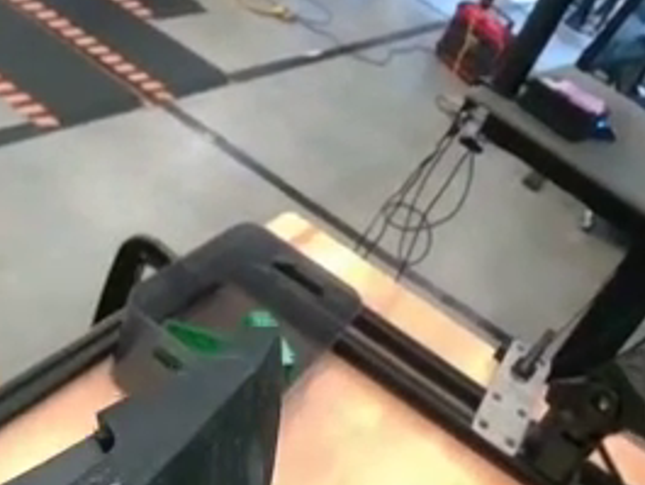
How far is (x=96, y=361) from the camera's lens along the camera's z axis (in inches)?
25.30

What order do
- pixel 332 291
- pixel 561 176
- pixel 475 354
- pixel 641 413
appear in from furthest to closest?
pixel 561 176 > pixel 475 354 > pixel 332 291 > pixel 641 413

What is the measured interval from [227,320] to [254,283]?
0.048 m

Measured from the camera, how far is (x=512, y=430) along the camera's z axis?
2.503 feet

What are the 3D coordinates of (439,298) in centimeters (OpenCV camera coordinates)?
(42.0, 19.9, 278.3)

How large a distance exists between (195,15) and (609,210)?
10.026 feet

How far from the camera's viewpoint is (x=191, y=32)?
364.0 cm

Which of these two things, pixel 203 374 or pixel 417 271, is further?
pixel 417 271

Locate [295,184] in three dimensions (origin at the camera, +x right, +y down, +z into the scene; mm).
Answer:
(-91, -216, 2938)

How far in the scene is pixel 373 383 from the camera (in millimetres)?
777

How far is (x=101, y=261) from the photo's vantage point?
7.063 ft

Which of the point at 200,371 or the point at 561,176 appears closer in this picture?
the point at 200,371

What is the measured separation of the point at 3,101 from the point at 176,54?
96.5 centimetres

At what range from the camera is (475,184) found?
3694 mm

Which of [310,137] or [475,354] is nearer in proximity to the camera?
[475,354]

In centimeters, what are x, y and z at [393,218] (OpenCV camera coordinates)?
(28.4, -9.6, 309.4)

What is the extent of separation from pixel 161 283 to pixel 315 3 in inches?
173.48

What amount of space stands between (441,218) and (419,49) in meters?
2.027

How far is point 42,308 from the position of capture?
1.931 m

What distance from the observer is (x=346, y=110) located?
12.113 ft

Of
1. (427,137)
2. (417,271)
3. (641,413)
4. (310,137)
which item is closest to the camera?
(641,413)

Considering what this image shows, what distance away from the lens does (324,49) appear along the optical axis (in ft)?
13.945

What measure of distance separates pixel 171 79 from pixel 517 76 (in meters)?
2.179
